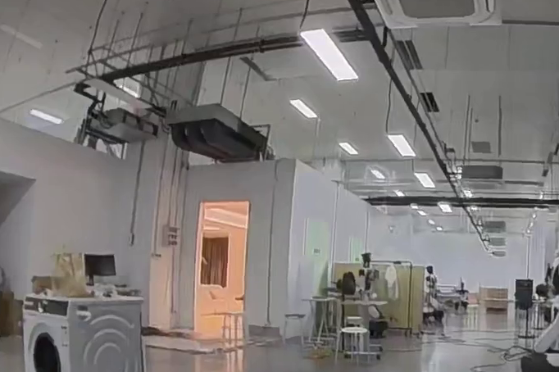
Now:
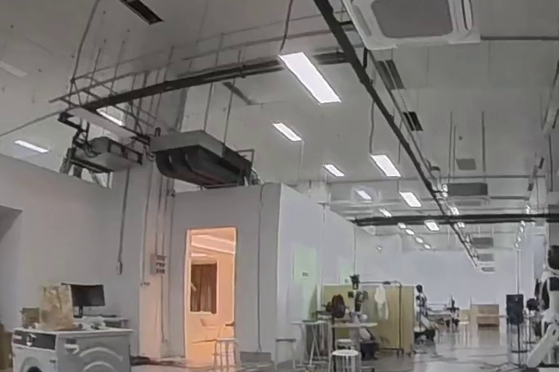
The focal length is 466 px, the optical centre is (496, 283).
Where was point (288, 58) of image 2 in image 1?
[307, 35]
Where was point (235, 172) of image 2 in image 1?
[250, 147]
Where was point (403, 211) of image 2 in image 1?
[416, 192]
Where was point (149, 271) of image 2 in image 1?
[161, 243]
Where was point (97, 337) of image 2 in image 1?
[109, 304]
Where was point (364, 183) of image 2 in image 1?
[378, 162]
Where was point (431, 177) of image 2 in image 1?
[446, 158]
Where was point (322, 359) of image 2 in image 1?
[331, 335]
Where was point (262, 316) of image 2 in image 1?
[272, 291]
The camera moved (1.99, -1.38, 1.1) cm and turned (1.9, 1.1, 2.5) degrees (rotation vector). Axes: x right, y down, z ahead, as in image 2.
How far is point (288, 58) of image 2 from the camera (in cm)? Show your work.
Match in image 1: (307, 35)
Lens distortion: too large to triangulate
Depth ≈ 389.9 cm
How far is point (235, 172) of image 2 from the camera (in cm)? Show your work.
Match in image 1: (250, 147)
Lens distortion: too large to triangulate
Depth ≈ 655.1 cm
